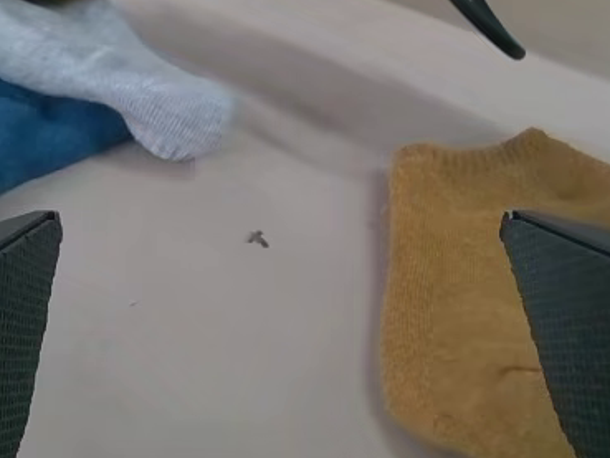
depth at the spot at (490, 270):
8.3 in
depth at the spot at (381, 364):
7.7 in
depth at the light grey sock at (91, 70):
9.5 in
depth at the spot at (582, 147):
12.6 in
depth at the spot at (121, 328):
7.3 in
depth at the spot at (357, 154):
11.0 in
